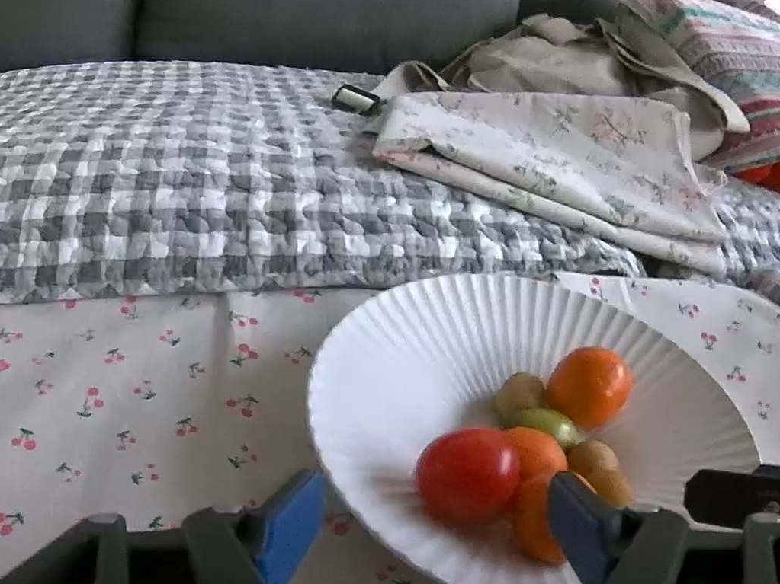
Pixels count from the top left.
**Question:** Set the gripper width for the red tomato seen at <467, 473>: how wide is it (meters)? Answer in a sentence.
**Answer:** The red tomato seen at <467, 473> is approximately 0.040 meters in width.

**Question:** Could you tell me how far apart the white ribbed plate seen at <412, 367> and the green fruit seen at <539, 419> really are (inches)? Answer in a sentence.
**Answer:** The Euclidean distance from the white ribbed plate seen at <412, 367> to the green fruit seen at <539, 419> measures 2.6 inches.

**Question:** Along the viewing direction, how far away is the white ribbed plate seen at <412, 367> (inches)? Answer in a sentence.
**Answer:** In this image, the depth of the white ribbed plate seen at <412, 367> is roughly 10.8 inches.

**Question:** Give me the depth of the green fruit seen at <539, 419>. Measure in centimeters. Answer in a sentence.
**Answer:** The z-distance from the camera to the green fruit seen at <539, 419> is 25.4 centimeters.

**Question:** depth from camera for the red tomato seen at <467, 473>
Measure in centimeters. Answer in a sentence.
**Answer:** From the lens, the red tomato seen at <467, 473> is about 20.6 centimeters away.

